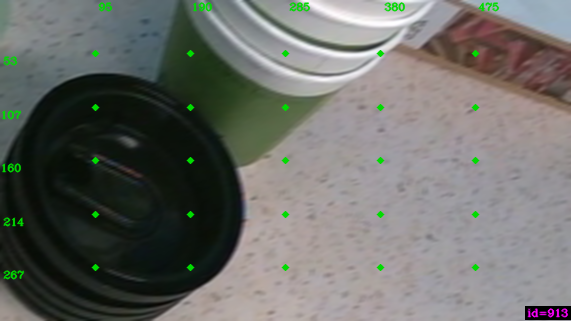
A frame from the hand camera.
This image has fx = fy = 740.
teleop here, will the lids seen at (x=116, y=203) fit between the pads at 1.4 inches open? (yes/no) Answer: No.
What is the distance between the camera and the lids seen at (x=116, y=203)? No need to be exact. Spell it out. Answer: Eleven inches.
